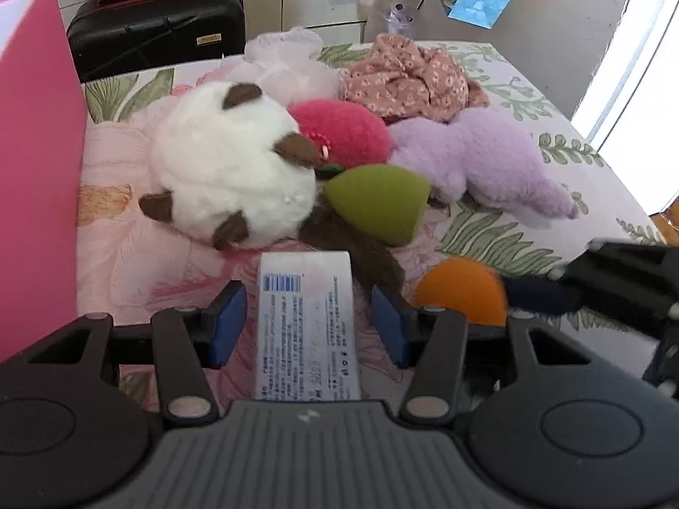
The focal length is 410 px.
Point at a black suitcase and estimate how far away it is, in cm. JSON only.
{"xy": [155, 24], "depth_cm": 64.4}
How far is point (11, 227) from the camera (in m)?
0.118
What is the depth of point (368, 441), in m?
0.053
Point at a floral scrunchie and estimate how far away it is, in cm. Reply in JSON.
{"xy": [410, 83], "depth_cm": 25.9}
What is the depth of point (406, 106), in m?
0.247
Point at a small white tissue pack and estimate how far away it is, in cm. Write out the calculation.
Pixel: (308, 328)
Edge pixels: (256, 326), (354, 326)
Apparent span = 354 - 256 = 98 px
Physical span ≈ 3.9 cm
Distance from the camera = focal length · physical span / apparent span = 410 · 3.9 / 98 = 16.3 cm
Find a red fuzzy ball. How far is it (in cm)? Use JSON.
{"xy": [345, 132], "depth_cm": 21.0}
